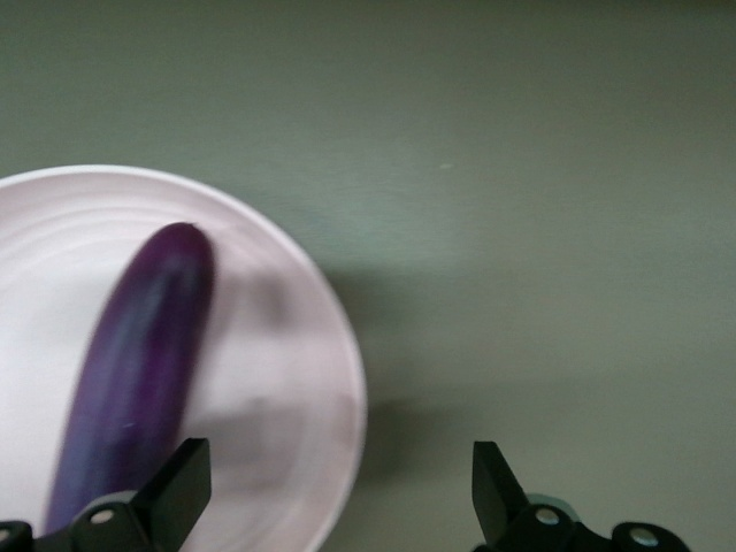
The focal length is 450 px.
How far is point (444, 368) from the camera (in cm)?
21.7
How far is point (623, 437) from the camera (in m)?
0.233
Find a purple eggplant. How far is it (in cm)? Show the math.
Pixel: (129, 405)
Edge pixels: (83, 369), (186, 394)
Apparent span = √((186 - 83)² + (394 - 369)²) = 106 px
Actual span ≈ 3.6 cm
Depth = focal length · actual span / apparent span = 450 · 3.6 / 106 = 15.3 cm
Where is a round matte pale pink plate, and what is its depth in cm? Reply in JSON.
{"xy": [277, 403], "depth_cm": 19.7}
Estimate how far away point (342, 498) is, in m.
0.184
